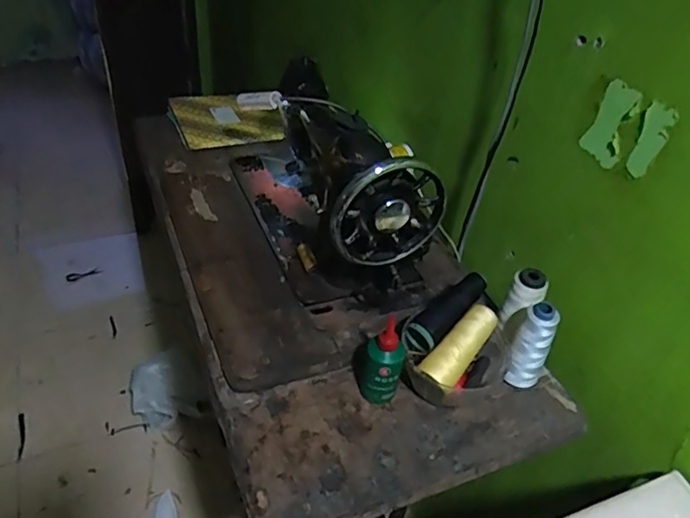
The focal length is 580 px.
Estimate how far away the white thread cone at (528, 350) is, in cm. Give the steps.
Edge pixels: (546, 301), (515, 388)
Real span ~ 10.6 cm
Span in pixels = sqrt((546 - 515)**2 + (388 - 301)**2) = 92 px
Depth = focal length * real span / span in pixels = 580 * 10.6 / 92 = 66.8 cm
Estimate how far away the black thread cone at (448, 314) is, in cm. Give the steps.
Edge pixels: (406, 348), (484, 279)
Real span ~ 12.2 cm
Span in pixels = sqrt((484 - 406)**2 + (348 - 279)**2) = 104 px
Depth = focal length * real span / span in pixels = 580 * 12.2 / 104 = 68.0 cm
